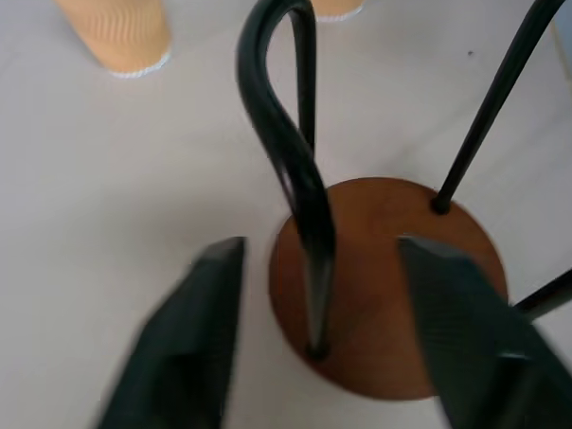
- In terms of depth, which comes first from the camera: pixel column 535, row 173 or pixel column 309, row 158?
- Pixel column 309, row 158
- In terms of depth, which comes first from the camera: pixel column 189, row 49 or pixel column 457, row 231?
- Pixel column 457, row 231
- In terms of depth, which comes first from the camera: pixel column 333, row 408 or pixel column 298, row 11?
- Pixel column 298, row 11
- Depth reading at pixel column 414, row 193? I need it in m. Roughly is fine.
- About 0.19 meters
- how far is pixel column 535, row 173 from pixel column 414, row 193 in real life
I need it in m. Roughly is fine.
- About 0.07 meters
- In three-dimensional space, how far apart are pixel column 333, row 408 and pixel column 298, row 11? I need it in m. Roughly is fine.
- About 0.14 meters
